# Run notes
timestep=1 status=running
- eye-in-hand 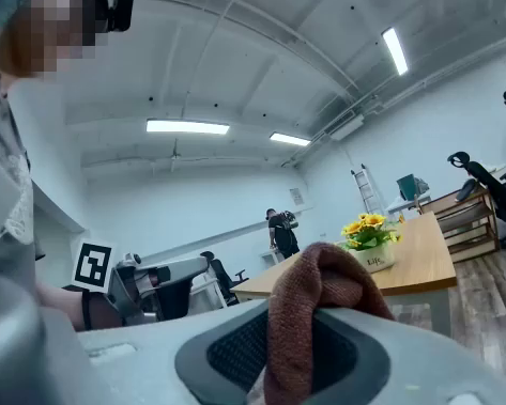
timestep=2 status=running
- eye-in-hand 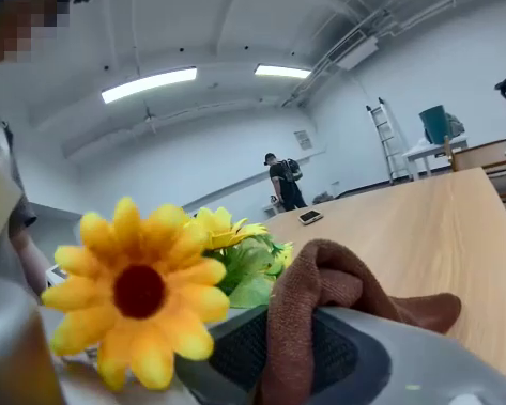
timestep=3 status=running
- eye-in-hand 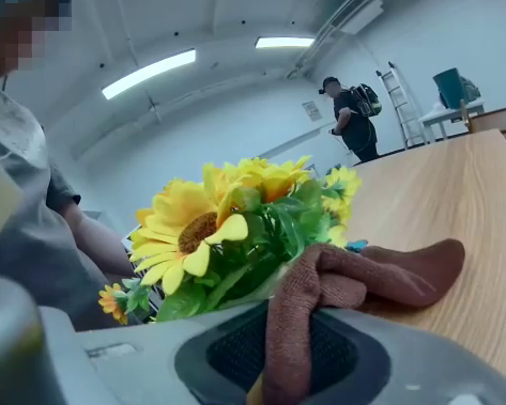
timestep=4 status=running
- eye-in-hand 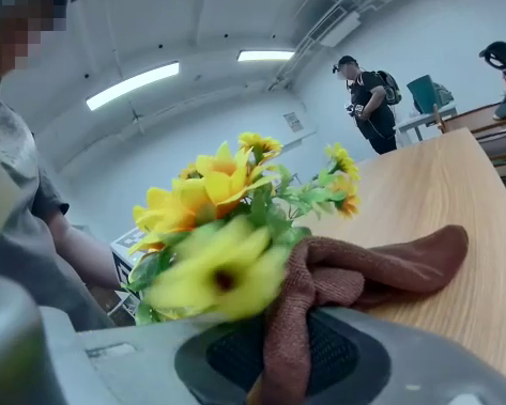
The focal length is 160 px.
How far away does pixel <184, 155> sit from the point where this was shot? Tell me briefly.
10.2 ft, roughly.
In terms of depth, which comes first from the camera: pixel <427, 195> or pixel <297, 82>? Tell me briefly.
Pixel <427, 195> is nearer the lens.
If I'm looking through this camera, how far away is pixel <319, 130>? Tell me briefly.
Approximately 13.8 ft.
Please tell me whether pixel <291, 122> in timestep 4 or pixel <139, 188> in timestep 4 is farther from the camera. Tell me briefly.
Pixel <291, 122> in timestep 4 is further away.
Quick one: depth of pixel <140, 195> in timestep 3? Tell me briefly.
I'd estimate 9.2 ft.
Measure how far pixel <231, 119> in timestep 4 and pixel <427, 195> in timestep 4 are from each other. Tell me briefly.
I get 12.8 ft.
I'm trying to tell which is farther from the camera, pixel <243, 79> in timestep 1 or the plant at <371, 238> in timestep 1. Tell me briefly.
That would be pixel <243, 79> in timestep 1.
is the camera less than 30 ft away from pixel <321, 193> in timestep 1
yes
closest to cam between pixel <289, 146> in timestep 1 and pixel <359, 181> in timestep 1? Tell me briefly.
That would be pixel <359, 181> in timestep 1.
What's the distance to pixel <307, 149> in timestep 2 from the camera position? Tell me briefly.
About 13.6 ft.
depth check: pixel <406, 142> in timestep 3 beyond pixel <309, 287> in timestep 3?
yes
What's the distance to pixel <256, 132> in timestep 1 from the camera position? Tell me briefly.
Approximately 11.0 ft.
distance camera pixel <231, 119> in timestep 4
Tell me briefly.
Looks like 11.5 ft.
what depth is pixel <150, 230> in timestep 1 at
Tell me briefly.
Pixel <150, 230> in timestep 1 sits about 9.1 ft away.
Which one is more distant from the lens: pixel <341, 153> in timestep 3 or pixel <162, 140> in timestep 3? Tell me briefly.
Pixel <341, 153> in timestep 3 is deeper.
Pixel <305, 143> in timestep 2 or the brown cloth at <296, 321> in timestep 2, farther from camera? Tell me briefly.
Pixel <305, 143> in timestep 2 sits farther back.
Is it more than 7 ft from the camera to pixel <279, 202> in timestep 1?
yes
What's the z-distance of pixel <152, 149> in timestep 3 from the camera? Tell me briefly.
About 9.4 ft.
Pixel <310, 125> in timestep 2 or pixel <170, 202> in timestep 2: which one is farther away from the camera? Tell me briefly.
Pixel <310, 125> in timestep 2, it's more distant.
